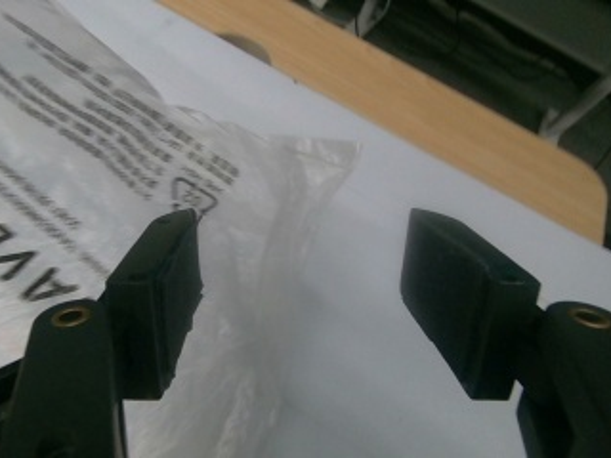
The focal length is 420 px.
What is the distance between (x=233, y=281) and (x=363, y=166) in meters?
0.09

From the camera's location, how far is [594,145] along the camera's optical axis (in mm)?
1337

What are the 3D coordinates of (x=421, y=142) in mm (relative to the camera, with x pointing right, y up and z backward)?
(61, 46, -228)

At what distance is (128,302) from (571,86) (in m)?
1.87

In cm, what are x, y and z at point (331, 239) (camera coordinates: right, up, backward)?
(1.1, -0.4, -17.9)

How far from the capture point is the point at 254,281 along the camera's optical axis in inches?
6.20

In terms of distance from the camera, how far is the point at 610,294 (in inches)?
8.04

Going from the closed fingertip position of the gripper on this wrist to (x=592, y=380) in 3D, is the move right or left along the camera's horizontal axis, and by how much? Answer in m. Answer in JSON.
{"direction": "right", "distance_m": 0.040}

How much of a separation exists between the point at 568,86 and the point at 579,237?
5.423 ft

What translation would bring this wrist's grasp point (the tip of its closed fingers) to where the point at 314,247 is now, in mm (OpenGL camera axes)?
(5, -1, -62)

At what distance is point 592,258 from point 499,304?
0.560ft

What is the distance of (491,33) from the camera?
1.60 metres

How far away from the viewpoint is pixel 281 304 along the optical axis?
159 mm

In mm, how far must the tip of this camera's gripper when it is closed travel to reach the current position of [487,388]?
53

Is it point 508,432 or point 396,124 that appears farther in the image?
point 396,124

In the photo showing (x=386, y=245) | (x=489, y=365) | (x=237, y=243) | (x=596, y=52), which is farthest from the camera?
(x=596, y=52)

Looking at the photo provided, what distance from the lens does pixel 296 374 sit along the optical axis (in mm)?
150

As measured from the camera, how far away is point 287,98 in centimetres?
21.1

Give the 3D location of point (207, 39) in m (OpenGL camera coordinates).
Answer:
(-0.053, 0.101, -0.216)

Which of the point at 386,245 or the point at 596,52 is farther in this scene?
the point at 596,52

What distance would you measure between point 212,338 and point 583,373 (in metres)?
0.11

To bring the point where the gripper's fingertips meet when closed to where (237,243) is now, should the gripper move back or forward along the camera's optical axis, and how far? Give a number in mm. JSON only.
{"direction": "forward", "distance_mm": 48}

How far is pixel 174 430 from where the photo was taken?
123mm

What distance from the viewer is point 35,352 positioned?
57 millimetres

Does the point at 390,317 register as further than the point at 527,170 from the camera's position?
No

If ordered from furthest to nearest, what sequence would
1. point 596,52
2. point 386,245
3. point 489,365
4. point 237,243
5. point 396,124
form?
1. point 596,52
2. point 396,124
3. point 386,245
4. point 237,243
5. point 489,365

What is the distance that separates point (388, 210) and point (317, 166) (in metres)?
0.04
